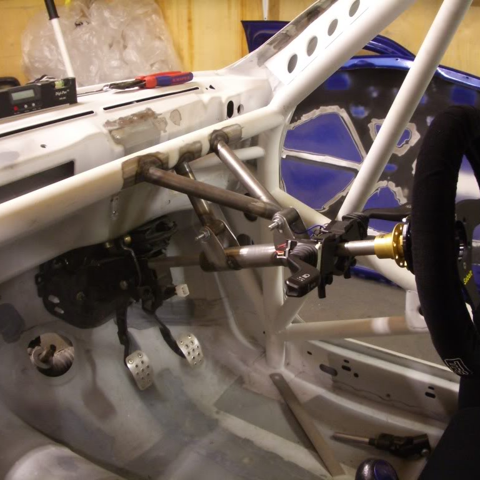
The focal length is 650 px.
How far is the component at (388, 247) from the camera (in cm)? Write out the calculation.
Edge pixels: (400, 222), (400, 267)
True span across the view ≈ 6.3 cm
Apparent span = 267 - 222 = 45 px
Distance = focal length · true span / apparent span = 650 · 6.3 / 45 = 91.0 cm
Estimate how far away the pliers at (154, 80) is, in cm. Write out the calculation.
Edge pixels: (104, 87), (193, 75)
True span across the view ≈ 19.0 cm
Apparent span = √((193 - 104)² + (87 - 75)²) = 90 px
Distance = focal length · true span / apparent span = 650 · 19.0 / 90 = 137.2 cm
